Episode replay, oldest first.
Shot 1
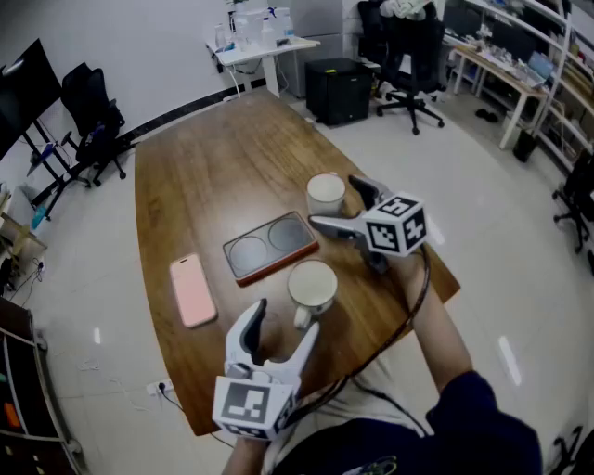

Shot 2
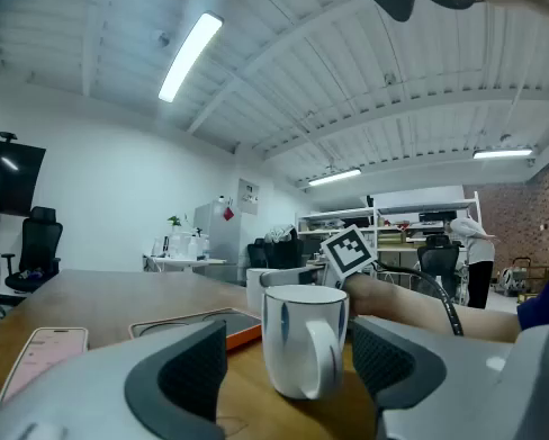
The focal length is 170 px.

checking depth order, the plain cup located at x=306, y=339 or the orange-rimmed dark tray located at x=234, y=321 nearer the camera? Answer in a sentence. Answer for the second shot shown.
The plain cup is the nearer one.
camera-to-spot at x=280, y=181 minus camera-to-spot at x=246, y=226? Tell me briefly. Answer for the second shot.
By about 2.9 feet.
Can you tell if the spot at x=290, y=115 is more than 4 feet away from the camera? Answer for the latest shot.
yes
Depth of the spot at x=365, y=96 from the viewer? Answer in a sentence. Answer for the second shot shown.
It's about 6.6 feet away.
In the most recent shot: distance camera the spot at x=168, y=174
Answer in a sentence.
The depth is 7.9 feet.
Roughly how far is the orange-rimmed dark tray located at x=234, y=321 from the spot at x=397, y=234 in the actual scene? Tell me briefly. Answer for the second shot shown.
8.9 feet
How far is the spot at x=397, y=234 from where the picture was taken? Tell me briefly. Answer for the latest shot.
Roughly 7.1 feet.
